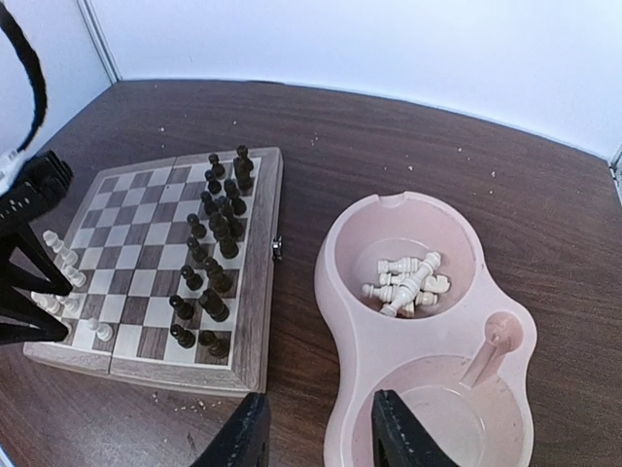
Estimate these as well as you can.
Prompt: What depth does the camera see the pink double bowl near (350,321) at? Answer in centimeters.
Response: 23.4

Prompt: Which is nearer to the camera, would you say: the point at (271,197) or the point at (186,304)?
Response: point at (186,304)

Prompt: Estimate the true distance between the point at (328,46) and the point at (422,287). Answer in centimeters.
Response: 43.4

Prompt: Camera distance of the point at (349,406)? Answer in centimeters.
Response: 19.7

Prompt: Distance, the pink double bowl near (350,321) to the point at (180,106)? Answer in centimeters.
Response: 52.0

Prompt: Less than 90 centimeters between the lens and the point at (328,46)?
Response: yep

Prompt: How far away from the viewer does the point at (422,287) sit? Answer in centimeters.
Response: 28.3

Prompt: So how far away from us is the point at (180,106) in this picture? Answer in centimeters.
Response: 55.5

